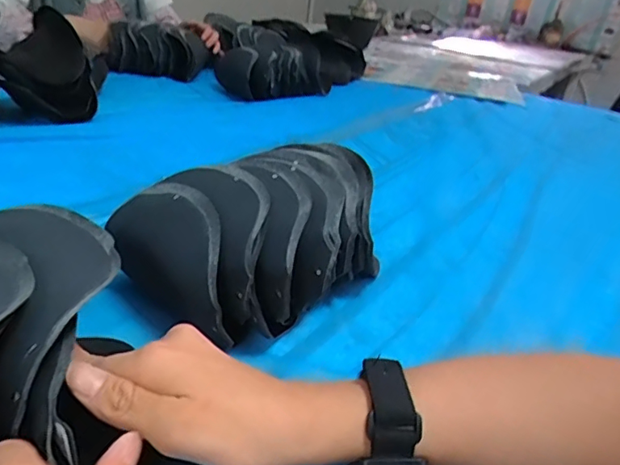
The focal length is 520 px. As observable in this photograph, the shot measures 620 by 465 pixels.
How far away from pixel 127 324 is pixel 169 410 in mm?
168

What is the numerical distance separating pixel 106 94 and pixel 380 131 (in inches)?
20.69

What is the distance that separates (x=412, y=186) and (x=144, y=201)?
0.425m

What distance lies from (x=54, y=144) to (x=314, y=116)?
1.636 feet

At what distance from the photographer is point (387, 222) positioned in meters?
0.604

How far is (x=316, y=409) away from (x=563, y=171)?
0.944 metres

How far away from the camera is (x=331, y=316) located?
1.410 feet

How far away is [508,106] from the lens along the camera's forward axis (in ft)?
4.593

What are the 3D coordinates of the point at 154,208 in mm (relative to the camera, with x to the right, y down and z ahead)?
(-115, -18, 382)

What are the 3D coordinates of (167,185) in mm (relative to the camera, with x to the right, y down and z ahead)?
(-109, -36, 398)

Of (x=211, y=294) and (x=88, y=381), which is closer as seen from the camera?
(x=88, y=381)

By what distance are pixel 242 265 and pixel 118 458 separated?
0.144 m

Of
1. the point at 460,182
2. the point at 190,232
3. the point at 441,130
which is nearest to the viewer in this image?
the point at 190,232

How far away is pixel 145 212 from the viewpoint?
383 mm

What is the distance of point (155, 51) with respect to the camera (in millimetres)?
1206

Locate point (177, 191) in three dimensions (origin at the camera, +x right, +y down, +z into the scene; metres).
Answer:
(-0.099, -0.030, 0.385)

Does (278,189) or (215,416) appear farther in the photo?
(278,189)

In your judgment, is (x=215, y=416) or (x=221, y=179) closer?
(x=215, y=416)

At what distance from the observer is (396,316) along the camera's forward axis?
17.37 inches

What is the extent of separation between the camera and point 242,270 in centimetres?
33.7

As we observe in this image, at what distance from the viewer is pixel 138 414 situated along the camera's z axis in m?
0.235

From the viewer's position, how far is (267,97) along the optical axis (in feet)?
3.617

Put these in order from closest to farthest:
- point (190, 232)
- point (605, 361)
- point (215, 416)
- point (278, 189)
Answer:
point (215, 416) < point (605, 361) < point (190, 232) < point (278, 189)
